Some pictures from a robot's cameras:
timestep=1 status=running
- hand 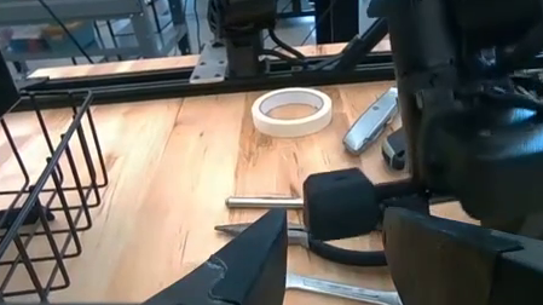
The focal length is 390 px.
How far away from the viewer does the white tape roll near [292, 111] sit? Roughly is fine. Approximately 50 cm
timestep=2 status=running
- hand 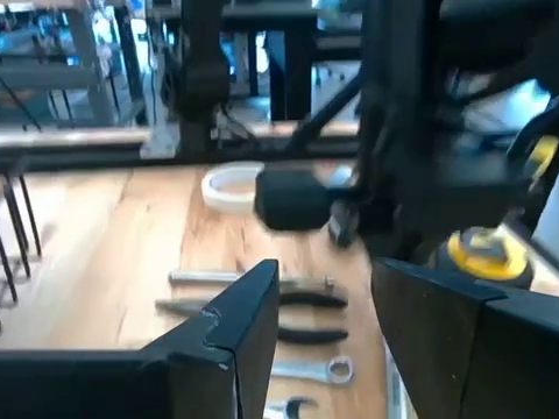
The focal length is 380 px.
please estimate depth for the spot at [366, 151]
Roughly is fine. Approximately 23 cm
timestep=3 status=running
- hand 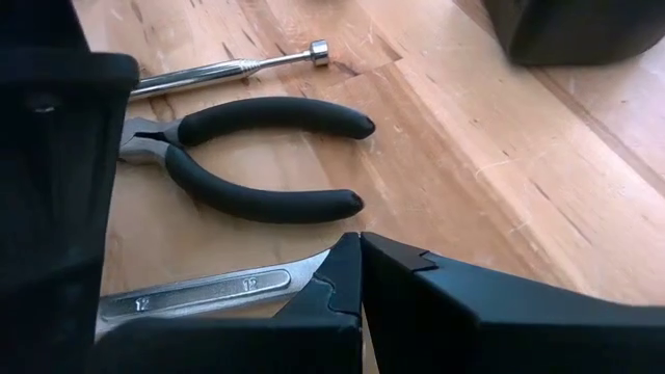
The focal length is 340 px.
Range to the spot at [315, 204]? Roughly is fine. Approximately 13 cm
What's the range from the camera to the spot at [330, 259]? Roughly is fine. Approximately 8 cm
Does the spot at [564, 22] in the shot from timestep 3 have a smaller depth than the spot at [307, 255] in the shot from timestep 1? Yes
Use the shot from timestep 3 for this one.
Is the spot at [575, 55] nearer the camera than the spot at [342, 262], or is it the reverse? The spot at [342, 262]
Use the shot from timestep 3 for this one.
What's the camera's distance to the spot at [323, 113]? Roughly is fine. Approximately 15 cm
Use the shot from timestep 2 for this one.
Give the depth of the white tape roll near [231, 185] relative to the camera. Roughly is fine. Approximately 49 cm
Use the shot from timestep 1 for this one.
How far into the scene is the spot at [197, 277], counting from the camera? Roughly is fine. Approximately 7 cm
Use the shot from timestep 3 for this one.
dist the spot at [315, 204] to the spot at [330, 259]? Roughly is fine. Approximately 5 cm
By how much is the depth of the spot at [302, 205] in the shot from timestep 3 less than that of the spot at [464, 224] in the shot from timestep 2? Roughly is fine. 6 cm
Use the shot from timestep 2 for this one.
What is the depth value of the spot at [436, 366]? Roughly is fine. Approximately 7 cm
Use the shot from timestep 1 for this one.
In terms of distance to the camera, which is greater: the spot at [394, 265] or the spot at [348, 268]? The spot at [348, 268]
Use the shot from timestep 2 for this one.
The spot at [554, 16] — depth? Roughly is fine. Approximately 15 cm
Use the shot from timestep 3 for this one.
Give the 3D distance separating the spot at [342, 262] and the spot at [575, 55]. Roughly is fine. Approximately 17 cm
